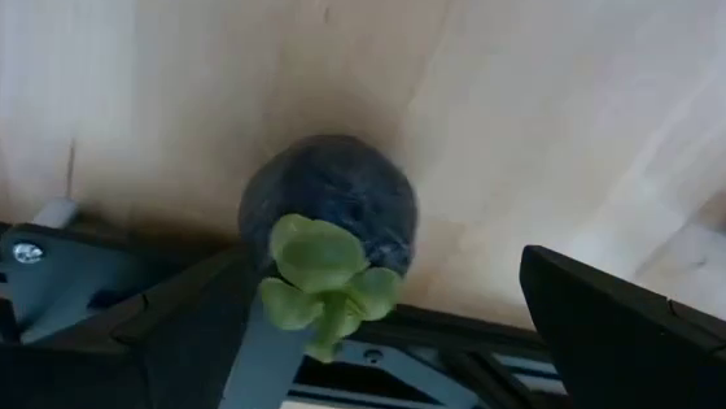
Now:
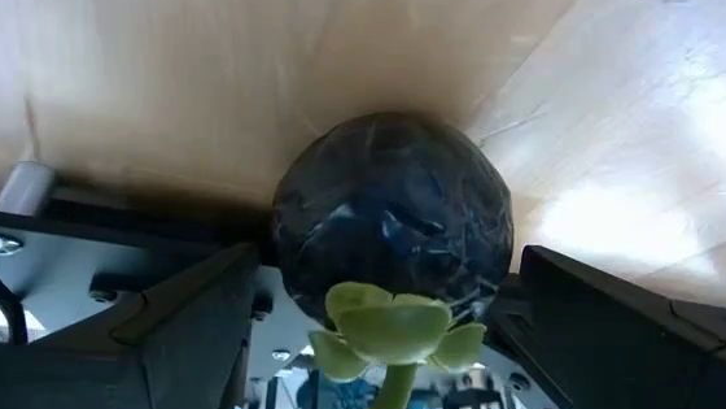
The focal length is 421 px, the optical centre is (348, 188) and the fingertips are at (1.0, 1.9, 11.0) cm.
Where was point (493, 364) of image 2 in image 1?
[457, 399]
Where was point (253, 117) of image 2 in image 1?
[227, 149]
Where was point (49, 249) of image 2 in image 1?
[65, 260]
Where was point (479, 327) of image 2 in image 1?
[389, 272]
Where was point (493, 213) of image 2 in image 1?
[393, 191]
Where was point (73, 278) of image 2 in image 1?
[76, 298]
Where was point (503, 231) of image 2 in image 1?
[404, 206]
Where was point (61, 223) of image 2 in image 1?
[79, 236]
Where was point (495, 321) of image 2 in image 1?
[453, 356]
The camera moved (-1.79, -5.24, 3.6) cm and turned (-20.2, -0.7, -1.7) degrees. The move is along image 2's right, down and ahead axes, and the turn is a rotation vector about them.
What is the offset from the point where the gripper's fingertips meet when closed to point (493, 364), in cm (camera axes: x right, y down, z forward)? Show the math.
Same point in image 1: (457, 399)
Lens distortion: small
Corrected for the turn = (457, 399) rotated by (20.2, 0.7, 1.7) degrees = (448, 239)
Shift in y = 239 - 364 = -125 px
Pixels from centre = 239 - 188 = 51 px
Depth = (focal length · move down - pixels from centre · move ahead) / shift = (421 · (-5.24) - 51 · 3.6) / (-125) = (-2206.04 - 183.6) / (-125) = -2389.64 / (-125) = 19.1 cm
Right of the camera = (x - centre x) · depth / focal length = (493 - 348) · 19.1 / 421 = 6.6 cm
Down from the camera = (y - centre y) · depth / focal length = (364 - 188) · 19.1 / 421 = 8.0 cm
From the fingertips = (right, down, depth) - fingertips = (6.6, 8.0, 19.1) - (1.0, 1.9, 11.0) = (5.6, 6.1, 8.1) cm
Between the fingers? no
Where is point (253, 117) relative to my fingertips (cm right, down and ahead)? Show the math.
Same point in image 1: (227, 149)
Lens distortion: small
Corrected for the turn = (227, 149) rotated by (20.2, 0.7, 1.7) degrees = (224, -16)
Shift in y = -16 - 117 = -133 px
Pixels from centre = -16 - 188 = -204 px
Depth = (focal length · move down - pixels from centre · move ahead) / shift = (421 · (-5.24) - (-204) · 3.6) / (-133) = (-2206.04 - (-734.4)) / (-133) = -1471.64 / (-133) = 11.1 cm
Right of the camera = (x - centre x) · depth / focal length = (253 - 348) · 11.1 / 421 = -2.5 cm
Down from the camera = (y - centre y) · depth / focal length = (117 - 188) · 11.1 / 421 = -1.9 cm
From the fingertips = (right, down, depth) - fingertips = (-2.5, -1.9, 11.1) - (1.0, 1.9, 11.0) = (-3.5, -3.8, 0.1) cm
Between the fingers? no
